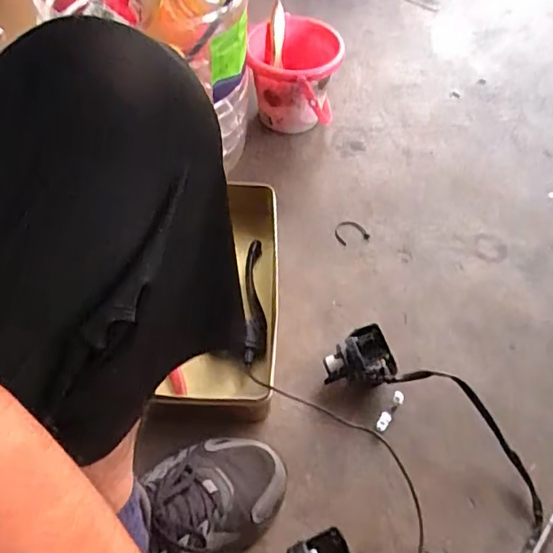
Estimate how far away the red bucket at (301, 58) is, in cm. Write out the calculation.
Edge pixels: (279, 0), (279, 133)
True size: about 20.9 cm
Size in the image = 133 - 0 = 133 px
Focal length: about 540 px
Distance from the camera = focal length * true size / size in the image = 540 * 20.9 / 133 = 84.9 cm
